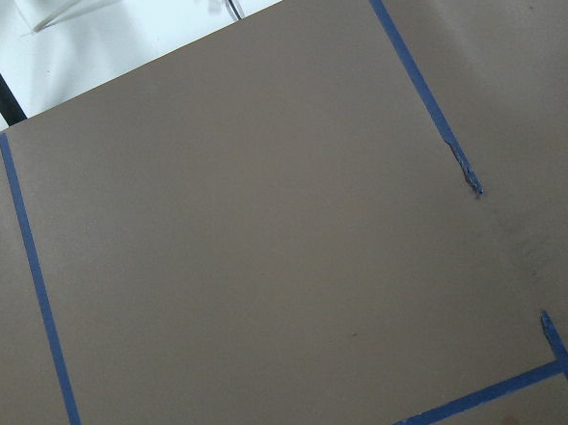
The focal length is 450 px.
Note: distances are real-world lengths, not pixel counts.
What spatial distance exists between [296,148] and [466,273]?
0.600 feet

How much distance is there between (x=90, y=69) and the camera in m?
0.58

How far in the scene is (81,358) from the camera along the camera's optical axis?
0.41 metres

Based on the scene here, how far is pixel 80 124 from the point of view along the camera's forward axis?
46.1cm

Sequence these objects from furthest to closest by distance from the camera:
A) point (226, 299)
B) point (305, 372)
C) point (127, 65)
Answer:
1. point (127, 65)
2. point (226, 299)
3. point (305, 372)

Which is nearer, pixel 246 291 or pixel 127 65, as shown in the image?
pixel 246 291

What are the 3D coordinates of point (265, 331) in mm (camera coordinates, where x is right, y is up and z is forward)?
(-16, -102, 385)

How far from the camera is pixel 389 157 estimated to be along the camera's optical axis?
399mm

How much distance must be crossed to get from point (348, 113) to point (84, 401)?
353mm

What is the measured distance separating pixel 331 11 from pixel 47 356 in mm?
423

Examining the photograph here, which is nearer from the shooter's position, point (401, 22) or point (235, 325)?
point (235, 325)

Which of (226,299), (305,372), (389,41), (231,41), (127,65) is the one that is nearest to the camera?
(305,372)

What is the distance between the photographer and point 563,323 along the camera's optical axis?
34.6cm

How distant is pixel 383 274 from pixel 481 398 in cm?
12.1

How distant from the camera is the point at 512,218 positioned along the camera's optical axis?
0.37 metres

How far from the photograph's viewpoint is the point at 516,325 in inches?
13.86

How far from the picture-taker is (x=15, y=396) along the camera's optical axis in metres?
0.41

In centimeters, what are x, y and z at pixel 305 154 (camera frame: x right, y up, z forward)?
(2.0, 5.3, 41.3)

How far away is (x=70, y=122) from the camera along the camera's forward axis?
464 mm

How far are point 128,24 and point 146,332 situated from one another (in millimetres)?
405

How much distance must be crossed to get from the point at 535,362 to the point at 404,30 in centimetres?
31.1

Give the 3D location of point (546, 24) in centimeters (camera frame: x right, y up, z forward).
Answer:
(23.6, 16.9, 40.1)
